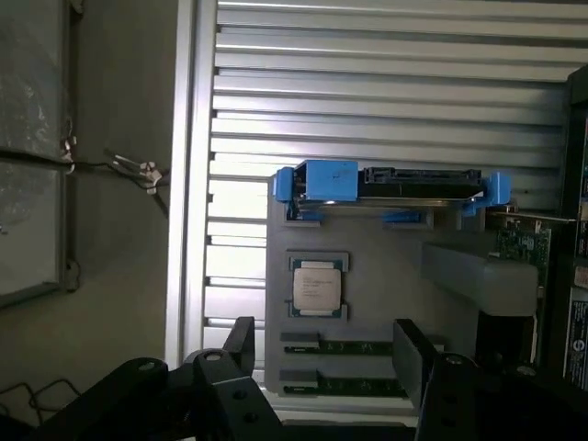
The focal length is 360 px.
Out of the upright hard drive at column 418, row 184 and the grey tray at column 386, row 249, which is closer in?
the upright hard drive
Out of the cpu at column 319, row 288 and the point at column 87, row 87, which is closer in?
the cpu at column 319, row 288
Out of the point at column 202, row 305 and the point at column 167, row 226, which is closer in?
the point at column 202, row 305
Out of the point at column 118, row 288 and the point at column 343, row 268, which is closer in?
the point at column 343, row 268
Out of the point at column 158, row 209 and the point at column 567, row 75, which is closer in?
the point at column 567, row 75
